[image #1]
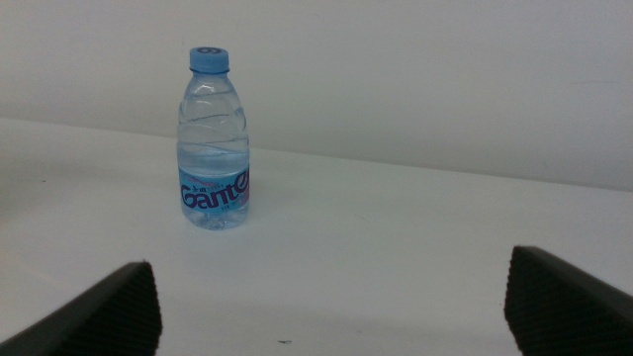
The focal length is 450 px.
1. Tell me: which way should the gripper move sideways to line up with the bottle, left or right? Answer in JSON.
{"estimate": "left"}
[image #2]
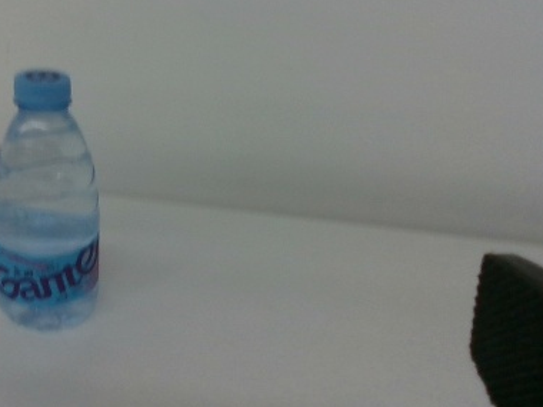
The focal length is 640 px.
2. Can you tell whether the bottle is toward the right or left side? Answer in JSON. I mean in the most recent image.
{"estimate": "left"}
